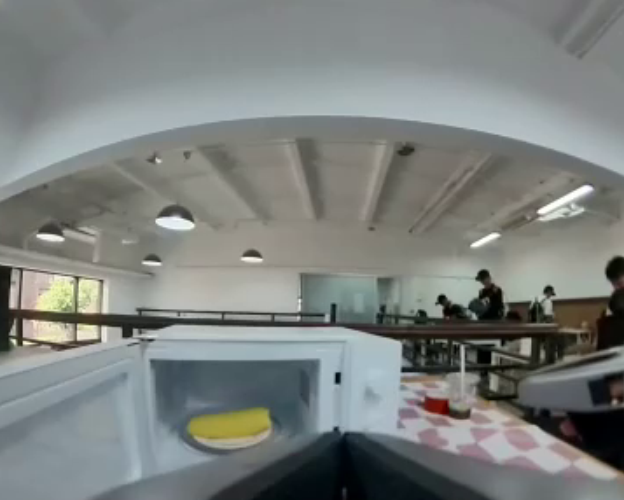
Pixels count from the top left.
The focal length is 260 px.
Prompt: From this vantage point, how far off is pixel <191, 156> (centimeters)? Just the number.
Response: 351.1

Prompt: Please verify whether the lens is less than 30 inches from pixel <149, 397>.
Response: Yes.

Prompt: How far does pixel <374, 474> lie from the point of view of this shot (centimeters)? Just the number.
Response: 7.0

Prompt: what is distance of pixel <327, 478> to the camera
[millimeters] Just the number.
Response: 77

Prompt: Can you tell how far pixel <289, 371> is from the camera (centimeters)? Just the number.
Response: 62.5

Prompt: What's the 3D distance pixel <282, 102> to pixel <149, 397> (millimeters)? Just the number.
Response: 1595

